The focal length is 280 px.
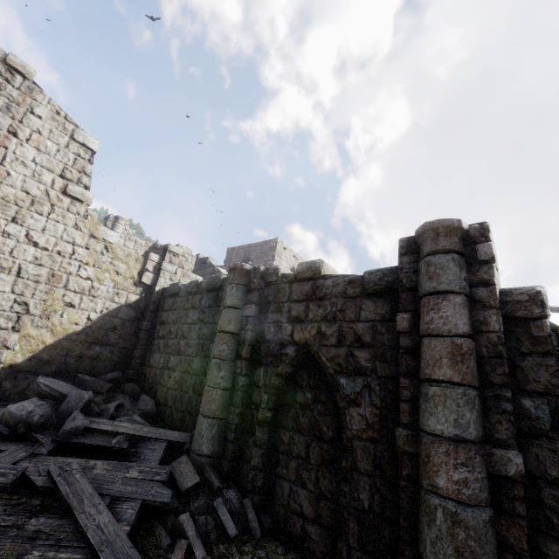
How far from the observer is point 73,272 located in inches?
344

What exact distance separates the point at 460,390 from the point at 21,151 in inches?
468

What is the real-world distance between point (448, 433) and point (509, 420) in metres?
0.72

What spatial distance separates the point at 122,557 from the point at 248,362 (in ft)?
11.5

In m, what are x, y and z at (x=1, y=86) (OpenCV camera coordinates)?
(-7.87, -5.45, 7.90)

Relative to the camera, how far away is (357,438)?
4496 mm

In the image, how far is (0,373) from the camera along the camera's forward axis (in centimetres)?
727

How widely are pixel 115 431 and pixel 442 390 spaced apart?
21.2 ft

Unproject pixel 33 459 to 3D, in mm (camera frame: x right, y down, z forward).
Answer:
(-4385, 3216, 4984)

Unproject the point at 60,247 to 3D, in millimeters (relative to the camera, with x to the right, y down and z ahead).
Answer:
(-6697, -976, 8555)

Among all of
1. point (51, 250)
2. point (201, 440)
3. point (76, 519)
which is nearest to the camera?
point (76, 519)

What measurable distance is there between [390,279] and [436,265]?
91 centimetres

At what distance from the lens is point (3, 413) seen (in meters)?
5.79

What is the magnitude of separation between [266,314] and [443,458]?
14.0ft

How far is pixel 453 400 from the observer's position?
11.3ft

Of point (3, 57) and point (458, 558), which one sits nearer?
point (458, 558)

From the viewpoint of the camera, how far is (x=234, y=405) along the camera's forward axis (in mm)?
6051

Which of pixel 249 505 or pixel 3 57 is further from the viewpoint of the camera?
pixel 3 57

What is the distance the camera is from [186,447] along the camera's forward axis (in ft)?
20.0

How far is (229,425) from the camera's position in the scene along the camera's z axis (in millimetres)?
5953

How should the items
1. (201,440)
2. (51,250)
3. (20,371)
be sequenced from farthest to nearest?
(51,250), (20,371), (201,440)

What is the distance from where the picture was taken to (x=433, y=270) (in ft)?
13.6

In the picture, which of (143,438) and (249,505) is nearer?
(249,505)
